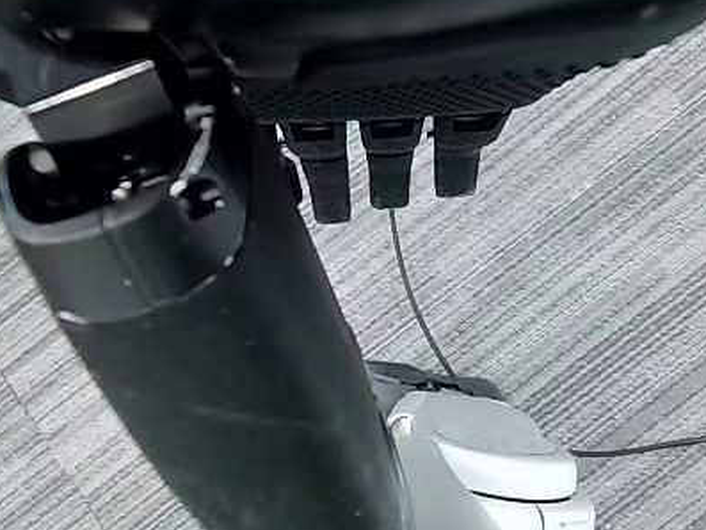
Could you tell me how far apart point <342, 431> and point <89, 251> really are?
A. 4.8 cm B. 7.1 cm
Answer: A
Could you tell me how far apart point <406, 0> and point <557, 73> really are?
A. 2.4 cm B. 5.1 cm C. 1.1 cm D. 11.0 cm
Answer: A
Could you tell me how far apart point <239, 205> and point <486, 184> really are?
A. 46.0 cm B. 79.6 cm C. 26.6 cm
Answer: A
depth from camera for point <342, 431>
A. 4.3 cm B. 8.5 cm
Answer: B
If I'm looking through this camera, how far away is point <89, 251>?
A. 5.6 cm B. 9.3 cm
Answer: A
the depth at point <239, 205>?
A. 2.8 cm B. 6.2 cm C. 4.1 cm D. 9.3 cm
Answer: B
